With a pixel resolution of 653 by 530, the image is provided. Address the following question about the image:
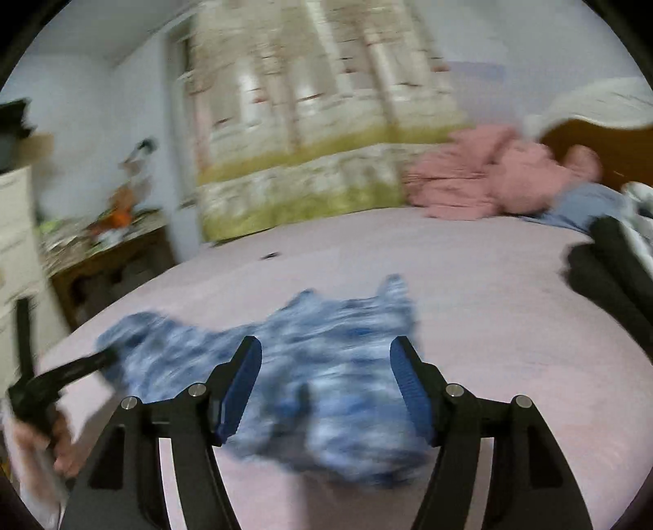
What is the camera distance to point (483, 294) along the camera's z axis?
0.320 metres

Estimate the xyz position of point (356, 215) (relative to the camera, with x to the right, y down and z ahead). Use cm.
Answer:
(14.2, -27.6, 113.8)

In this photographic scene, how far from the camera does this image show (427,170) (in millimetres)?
935

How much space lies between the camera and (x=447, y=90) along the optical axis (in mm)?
914

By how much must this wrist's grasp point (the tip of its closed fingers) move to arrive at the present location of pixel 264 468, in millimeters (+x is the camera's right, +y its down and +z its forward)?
(-50, 119, 24)

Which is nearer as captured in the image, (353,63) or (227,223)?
(353,63)

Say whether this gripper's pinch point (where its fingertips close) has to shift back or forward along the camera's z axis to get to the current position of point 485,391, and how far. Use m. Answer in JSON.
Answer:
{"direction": "forward", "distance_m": 0.042}

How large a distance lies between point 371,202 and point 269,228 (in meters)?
0.555

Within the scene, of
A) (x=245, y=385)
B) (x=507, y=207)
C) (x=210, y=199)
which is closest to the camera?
(x=245, y=385)

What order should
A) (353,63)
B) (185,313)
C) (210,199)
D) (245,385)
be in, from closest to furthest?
1. (245,385)
2. (185,313)
3. (353,63)
4. (210,199)

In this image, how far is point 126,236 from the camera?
119.1 centimetres

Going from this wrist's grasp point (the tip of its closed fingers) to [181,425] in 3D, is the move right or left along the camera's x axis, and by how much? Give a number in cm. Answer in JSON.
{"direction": "left", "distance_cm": 4.3}

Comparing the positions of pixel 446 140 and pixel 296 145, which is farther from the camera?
pixel 296 145

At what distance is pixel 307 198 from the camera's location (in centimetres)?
125.1

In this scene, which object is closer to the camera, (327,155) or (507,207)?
(507,207)

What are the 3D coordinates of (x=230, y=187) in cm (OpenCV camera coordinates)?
(-50.0, -46.1, 120.5)

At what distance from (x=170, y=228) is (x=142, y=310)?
3.735 feet

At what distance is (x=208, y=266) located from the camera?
35.30 inches

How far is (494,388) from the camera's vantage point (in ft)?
0.560

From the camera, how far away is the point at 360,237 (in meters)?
0.800

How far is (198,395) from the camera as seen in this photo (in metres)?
0.068

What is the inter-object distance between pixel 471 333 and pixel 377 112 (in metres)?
1.115

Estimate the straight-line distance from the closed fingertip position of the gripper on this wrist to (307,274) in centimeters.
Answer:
44.9

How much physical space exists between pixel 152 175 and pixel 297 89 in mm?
1153

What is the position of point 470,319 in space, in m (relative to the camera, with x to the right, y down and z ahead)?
(0.185, 0.056, 0.279)

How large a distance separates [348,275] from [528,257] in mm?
389

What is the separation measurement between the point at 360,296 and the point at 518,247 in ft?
1.284
